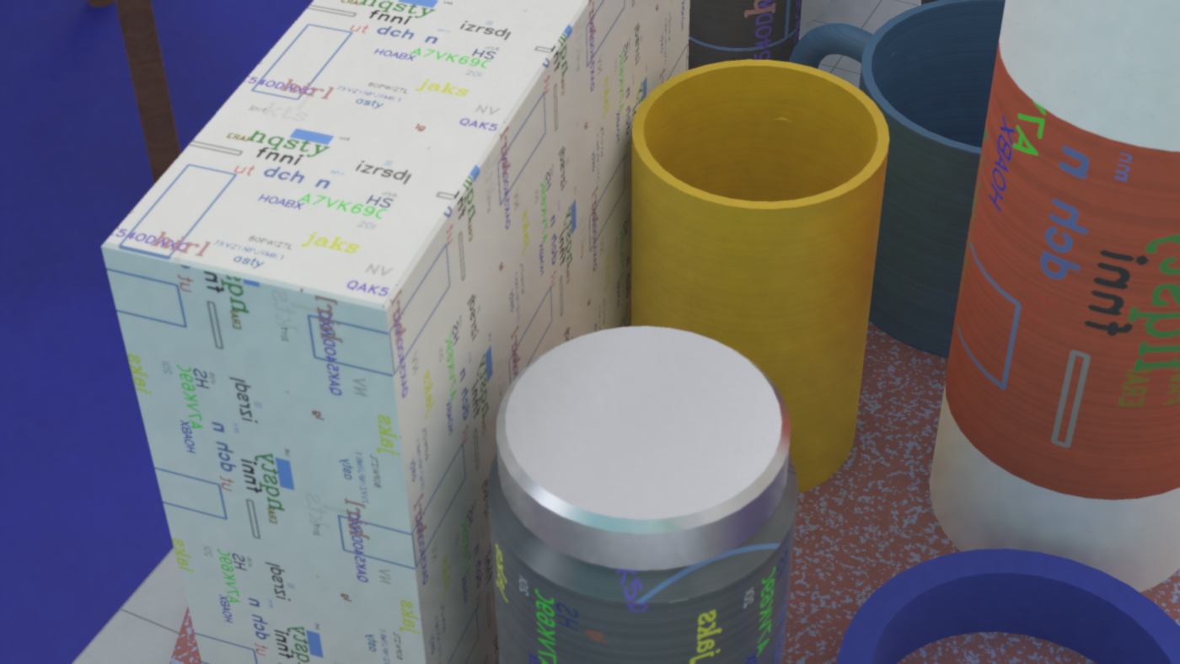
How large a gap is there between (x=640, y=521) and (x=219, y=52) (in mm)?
1533

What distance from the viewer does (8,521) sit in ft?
4.441

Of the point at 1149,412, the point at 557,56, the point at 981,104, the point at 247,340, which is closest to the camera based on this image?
the point at 247,340

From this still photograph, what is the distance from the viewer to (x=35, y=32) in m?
1.851

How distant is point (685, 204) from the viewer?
0.467 meters

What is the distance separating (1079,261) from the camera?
43.0 centimetres

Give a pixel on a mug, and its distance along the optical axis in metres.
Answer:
(764, 253), 0.469 metres

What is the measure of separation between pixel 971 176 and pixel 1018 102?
106 mm

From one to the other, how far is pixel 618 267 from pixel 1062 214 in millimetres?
132

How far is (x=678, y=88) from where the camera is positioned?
1.650ft

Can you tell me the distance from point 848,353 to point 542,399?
0.464ft

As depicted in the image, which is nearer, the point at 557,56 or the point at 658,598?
the point at 658,598

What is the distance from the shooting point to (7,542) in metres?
1.338

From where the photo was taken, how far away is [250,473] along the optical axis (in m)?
0.396

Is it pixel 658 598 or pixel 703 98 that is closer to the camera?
pixel 658 598

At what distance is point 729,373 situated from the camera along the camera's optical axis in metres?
0.398

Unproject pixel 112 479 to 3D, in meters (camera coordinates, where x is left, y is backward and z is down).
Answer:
(0.358, -1.385, 0.110)

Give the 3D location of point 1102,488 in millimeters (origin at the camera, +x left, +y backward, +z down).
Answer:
(-131, -472, 40)
